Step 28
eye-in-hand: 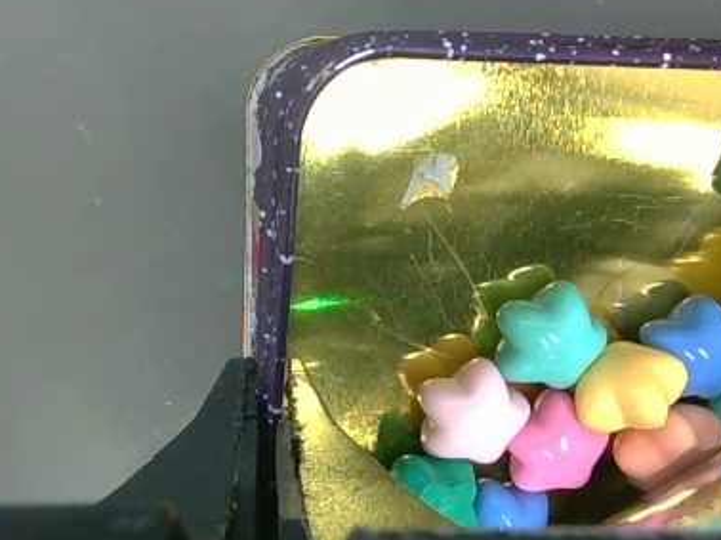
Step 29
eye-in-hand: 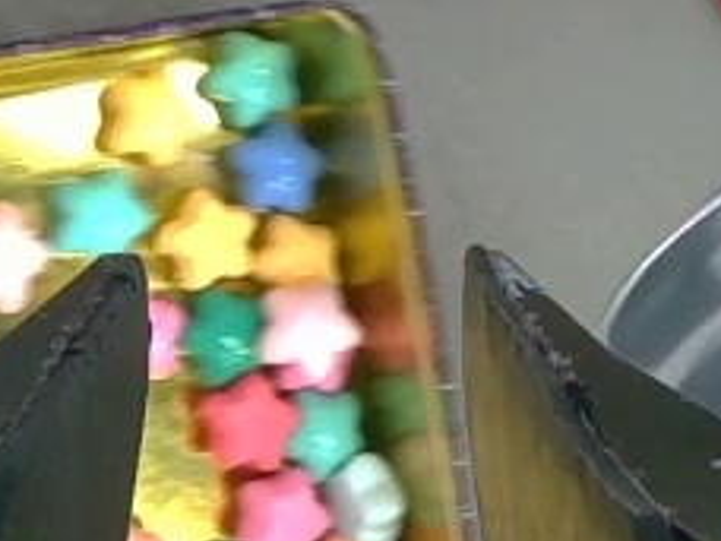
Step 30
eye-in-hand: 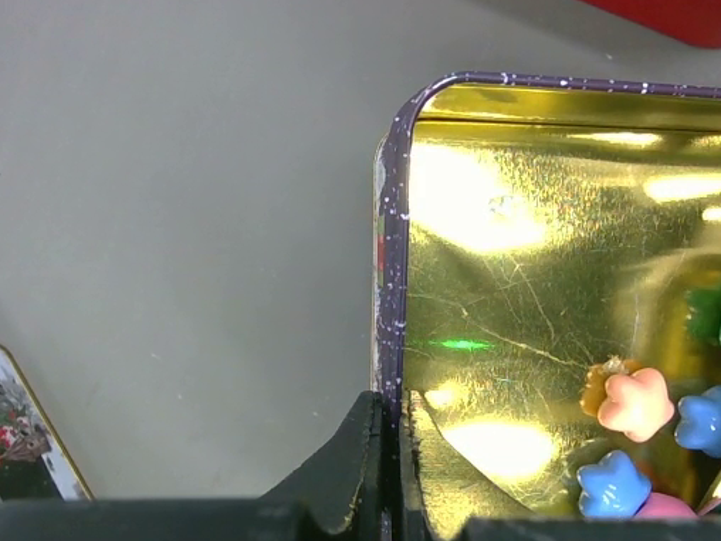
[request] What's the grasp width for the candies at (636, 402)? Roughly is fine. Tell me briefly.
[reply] The candies at (636, 402): about 0.03 m.
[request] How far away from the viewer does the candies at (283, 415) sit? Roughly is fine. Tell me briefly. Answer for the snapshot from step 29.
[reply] The camera is 0.30 m from the candies at (283, 415).
